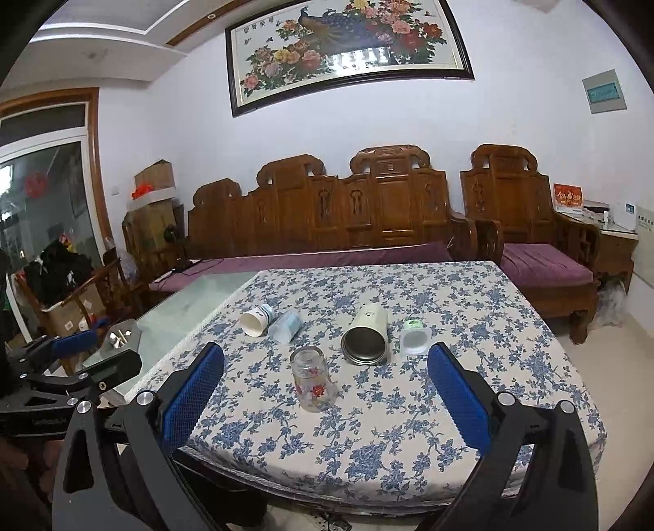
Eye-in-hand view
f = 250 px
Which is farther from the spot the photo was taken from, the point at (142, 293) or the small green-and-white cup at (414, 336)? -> The point at (142, 293), by depth.
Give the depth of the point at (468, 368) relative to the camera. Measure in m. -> 0.403 metres from the camera.
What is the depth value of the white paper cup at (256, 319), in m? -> I'd say 0.611 metres.
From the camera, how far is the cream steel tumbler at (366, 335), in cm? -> About 48.4 centimetres.
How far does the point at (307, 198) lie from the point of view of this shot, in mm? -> 1674 millimetres from the camera.
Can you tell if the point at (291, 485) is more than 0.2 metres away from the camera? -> yep
